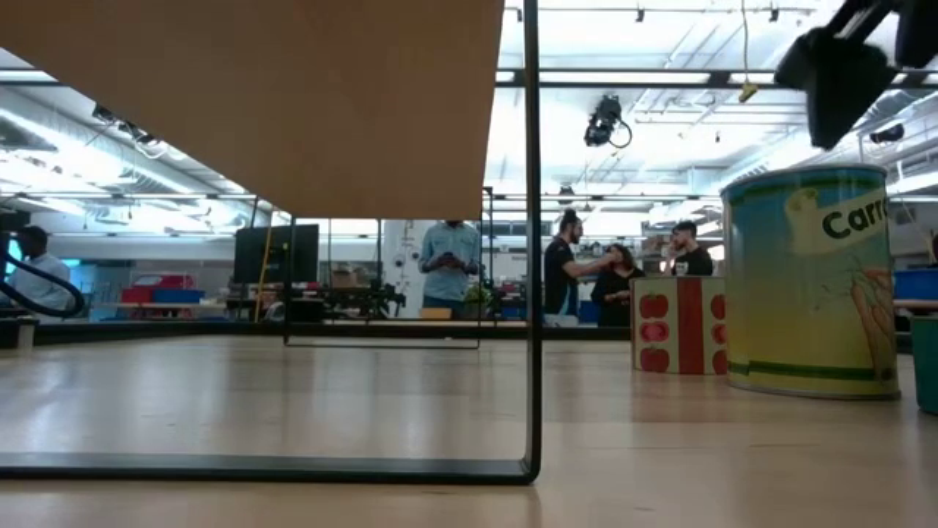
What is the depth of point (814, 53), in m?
0.30
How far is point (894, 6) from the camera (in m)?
0.27
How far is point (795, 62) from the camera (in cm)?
31.3
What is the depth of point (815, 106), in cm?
28.8
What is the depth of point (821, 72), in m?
0.30
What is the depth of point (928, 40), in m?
0.21
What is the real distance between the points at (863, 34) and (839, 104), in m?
0.05
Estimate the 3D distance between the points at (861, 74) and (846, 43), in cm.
2.5
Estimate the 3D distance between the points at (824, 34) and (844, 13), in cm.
1.8
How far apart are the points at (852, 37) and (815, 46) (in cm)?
1.8
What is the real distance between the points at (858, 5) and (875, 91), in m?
0.05
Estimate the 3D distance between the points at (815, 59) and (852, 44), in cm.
2.4
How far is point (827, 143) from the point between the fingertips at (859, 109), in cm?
3.6
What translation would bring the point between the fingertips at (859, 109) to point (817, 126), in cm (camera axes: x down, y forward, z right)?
-0.1, 3.7, 0.5
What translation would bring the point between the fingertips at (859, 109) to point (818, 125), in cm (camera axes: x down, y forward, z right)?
-0.2, 3.7, 0.6
